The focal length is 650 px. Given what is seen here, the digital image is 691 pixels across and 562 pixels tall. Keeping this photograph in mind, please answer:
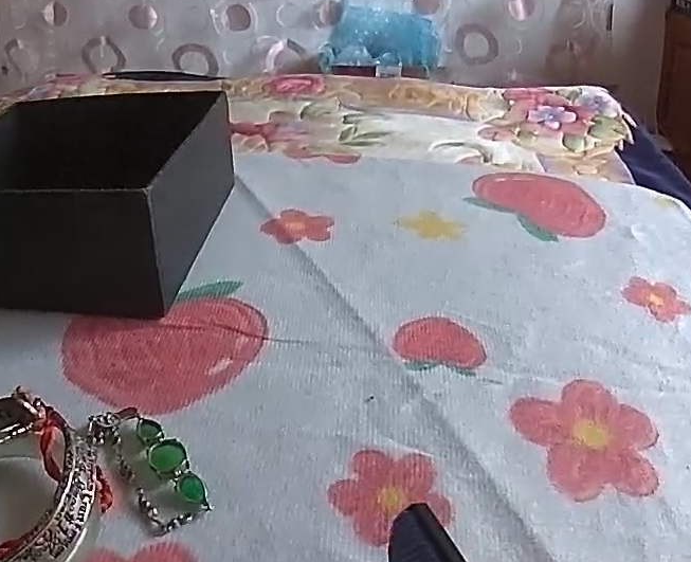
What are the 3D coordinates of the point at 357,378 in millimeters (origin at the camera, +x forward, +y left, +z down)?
(227, -4, 34)

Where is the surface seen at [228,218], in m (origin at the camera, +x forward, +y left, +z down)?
(0.327, 0.059, -0.032)

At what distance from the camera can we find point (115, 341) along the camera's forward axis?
0.785 feet

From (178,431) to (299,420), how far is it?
0.040 meters

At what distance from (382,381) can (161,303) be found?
0.091 m

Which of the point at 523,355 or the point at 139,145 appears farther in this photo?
the point at 139,145

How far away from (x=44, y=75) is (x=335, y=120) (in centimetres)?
141.8

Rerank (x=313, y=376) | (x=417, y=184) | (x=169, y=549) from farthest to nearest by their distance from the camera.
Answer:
(x=417, y=184) > (x=313, y=376) > (x=169, y=549)

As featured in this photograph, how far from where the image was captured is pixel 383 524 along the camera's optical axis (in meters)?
0.175

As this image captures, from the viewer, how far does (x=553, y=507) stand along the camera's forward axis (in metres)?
0.182

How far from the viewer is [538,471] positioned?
0.194 metres

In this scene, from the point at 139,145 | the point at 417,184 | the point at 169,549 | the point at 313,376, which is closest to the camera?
the point at 169,549

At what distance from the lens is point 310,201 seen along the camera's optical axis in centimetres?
34.5

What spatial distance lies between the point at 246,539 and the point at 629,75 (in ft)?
7.437

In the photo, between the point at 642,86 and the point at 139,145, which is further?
the point at 642,86

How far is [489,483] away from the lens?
0.190 meters

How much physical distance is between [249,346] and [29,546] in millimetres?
119

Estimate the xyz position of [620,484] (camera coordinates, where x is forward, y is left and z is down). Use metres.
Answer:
(0.190, -0.092, 0.061)

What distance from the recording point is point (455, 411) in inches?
8.49

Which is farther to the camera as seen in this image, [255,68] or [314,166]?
[255,68]

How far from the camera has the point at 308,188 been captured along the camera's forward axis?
0.356 metres

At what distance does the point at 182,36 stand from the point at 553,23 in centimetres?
123.7

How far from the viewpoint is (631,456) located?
200 millimetres
